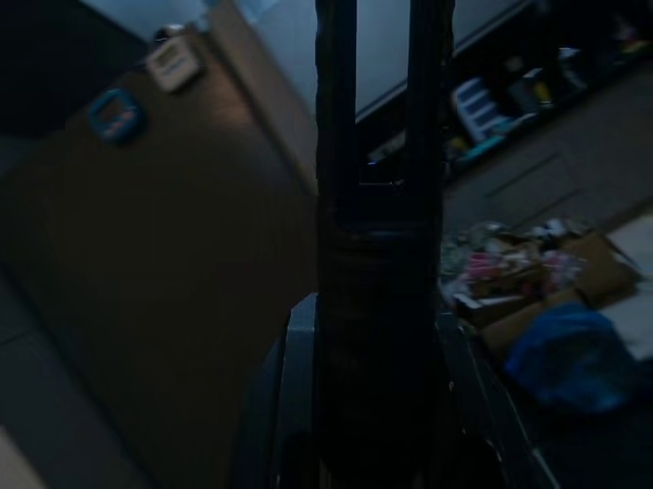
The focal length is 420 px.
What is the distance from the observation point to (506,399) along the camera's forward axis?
69mm

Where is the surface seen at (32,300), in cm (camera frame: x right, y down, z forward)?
(-60.0, 11.7, 83.4)

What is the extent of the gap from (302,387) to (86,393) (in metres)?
0.918

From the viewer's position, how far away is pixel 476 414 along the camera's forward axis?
0.213 ft

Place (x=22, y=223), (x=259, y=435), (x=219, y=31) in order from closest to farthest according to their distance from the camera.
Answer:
1. (x=259, y=435)
2. (x=219, y=31)
3. (x=22, y=223)

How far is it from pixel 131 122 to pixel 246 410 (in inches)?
28.51

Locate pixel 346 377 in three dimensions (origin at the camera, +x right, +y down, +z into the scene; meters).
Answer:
(0.003, 0.023, 0.071)

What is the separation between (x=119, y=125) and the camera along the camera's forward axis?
69.1cm

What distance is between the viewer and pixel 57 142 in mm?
772

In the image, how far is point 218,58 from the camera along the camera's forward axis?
61.7 centimetres

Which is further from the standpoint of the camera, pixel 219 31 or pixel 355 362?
pixel 219 31

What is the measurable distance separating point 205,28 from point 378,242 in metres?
0.666

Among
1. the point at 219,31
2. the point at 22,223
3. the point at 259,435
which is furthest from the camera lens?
the point at 22,223

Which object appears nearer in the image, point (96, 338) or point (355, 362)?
point (355, 362)

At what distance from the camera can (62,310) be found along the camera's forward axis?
0.819 metres

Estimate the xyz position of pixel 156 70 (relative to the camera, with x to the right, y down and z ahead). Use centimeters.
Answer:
(-26.8, -27.1, 64.6)

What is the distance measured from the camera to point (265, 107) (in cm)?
61.7

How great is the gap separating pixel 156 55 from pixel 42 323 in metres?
0.578

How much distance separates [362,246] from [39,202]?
0.944 meters

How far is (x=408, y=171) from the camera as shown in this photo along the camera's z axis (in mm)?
64

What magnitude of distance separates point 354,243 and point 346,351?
0.019 metres

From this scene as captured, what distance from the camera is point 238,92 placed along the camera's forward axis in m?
0.613

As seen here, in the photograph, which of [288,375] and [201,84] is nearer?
[288,375]
